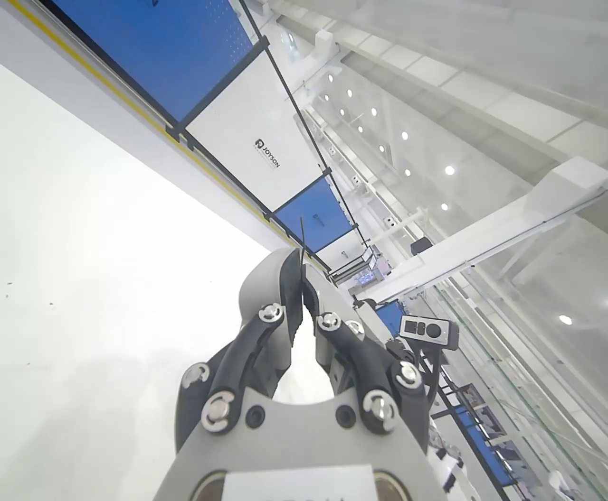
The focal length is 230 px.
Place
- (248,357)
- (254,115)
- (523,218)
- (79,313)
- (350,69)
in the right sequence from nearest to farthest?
(248,357) → (79,313) → (254,115) → (523,218) → (350,69)

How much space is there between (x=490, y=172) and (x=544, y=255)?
4.512 feet

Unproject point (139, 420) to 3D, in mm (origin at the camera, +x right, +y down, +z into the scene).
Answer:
(-146, 140, 190)

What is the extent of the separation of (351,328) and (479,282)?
5.003 m

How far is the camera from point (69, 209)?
0.234m

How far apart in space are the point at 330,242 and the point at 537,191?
2358 mm

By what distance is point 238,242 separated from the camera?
1.781 feet

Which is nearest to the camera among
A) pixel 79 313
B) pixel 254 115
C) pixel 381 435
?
pixel 381 435

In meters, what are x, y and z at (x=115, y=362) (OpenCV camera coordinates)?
(-0.175, 0.091, 0.199)

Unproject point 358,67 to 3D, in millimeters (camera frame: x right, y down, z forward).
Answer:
(1295, -4420, 4707)

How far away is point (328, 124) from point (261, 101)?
14.473ft

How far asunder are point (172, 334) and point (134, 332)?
0.141 feet

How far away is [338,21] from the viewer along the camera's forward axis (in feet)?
14.320

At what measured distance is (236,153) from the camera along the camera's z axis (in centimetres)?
214.1

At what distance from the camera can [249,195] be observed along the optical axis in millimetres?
2522

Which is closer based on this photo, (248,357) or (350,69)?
(248,357)

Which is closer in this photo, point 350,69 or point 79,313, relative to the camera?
point 79,313

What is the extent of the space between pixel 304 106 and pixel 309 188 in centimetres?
390.0

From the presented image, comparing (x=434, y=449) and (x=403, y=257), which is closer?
(x=434, y=449)

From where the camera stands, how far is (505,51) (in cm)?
223.2

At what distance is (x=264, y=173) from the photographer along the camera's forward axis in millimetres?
2344

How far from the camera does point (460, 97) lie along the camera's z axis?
2840 millimetres

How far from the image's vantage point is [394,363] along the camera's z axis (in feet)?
0.251
